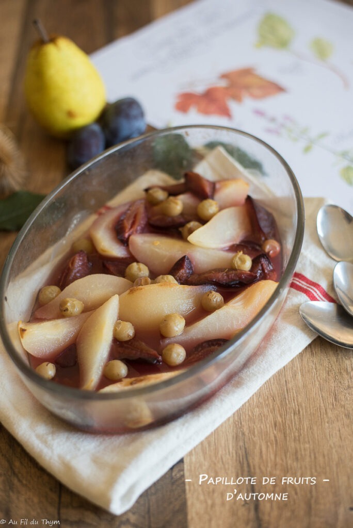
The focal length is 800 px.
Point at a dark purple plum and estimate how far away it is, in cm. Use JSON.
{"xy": [123, 120], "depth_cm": 67.0}
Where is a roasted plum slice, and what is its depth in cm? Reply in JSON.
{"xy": [223, 278], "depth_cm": 54.7}
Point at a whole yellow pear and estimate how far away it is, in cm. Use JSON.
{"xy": [62, 86], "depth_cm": 66.4}
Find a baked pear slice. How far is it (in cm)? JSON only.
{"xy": [227, 316], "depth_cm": 52.1}
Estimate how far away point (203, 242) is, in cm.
57.1
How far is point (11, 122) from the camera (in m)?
0.741
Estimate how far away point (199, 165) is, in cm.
63.7
